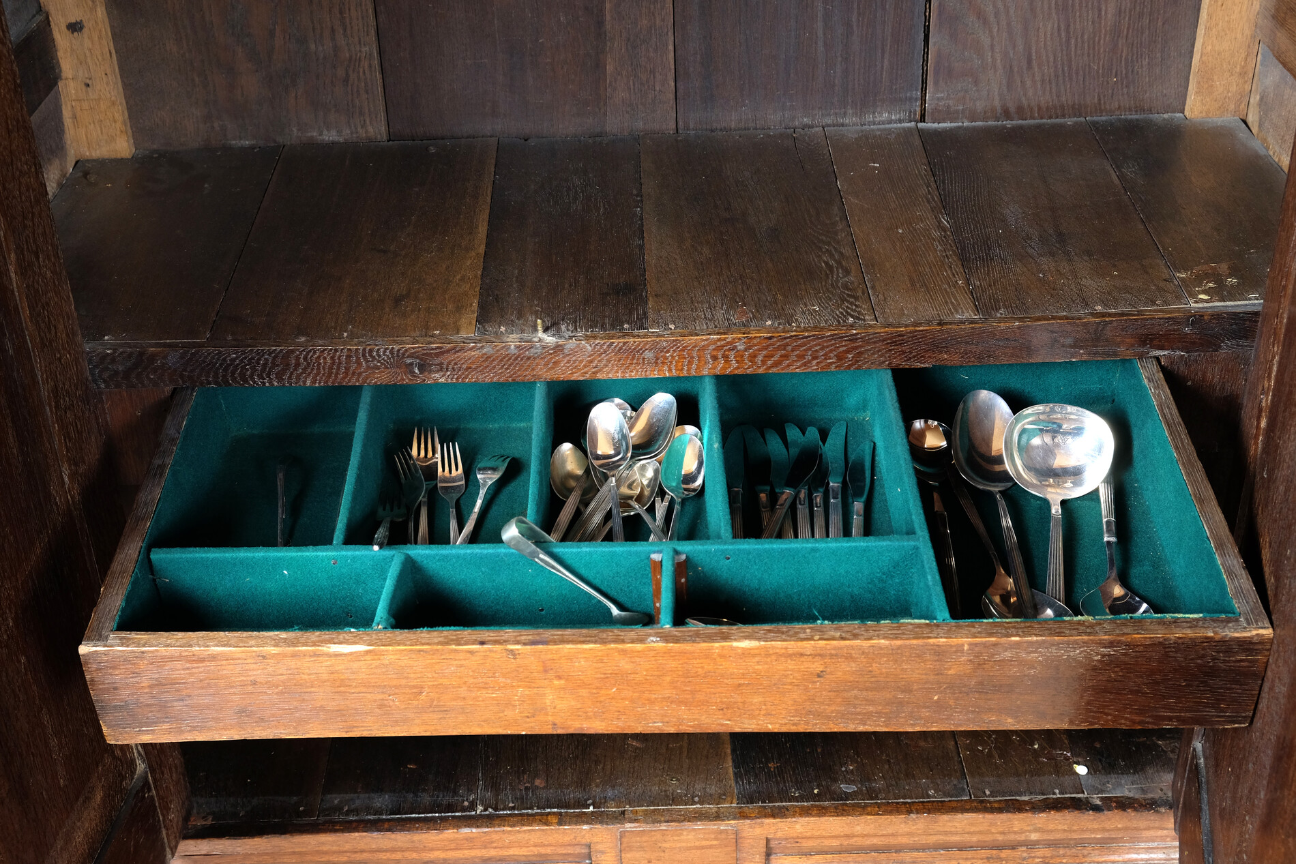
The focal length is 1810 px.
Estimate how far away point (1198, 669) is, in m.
1.247
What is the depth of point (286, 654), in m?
1.259
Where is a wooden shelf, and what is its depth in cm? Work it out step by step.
Location: (670, 251)
Opposite edges: (71, 270), (1269, 233)
Span in the image = sqrt((1269 - 71)**2 + (270 - 233)**2) = 1199 px
True span ~ 99.5 cm
Depth = focal length * true span / span in the image = 1810 * 99.5 / 1199 = 150.2 cm
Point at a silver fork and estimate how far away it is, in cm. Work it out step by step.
Location: (428, 470)
Opposite edges: (423, 544), (425, 426)
Span in the image = sqrt((425 - 423)**2 + (544 - 426)**2) = 118 px
True span ~ 10.0 cm
Depth = focal length * true span / span in the image = 1810 * 10.0 / 118 = 153.4 cm
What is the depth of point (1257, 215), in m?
1.511
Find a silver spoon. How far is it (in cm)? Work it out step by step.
Location: (996, 478)
Opposite edges: (970, 393), (1029, 616)
Span in the image = sqrt((1029 - 970)**2 + (616 - 393)**2) = 231 px
True span ~ 18.9 cm
Depth = focal length * true span / span in the image = 1810 * 18.9 / 231 = 148.1 cm
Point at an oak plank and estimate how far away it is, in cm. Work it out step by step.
Location: (364, 245)
Opposite edges: (217, 318), (489, 191)
Span in the image = sqrt((489 - 217)**2 + (318 - 191)**2) = 300 px
True span ~ 25.4 cm
Depth = focal length * true span / span in the image = 1810 * 25.4 / 300 = 153.2 cm
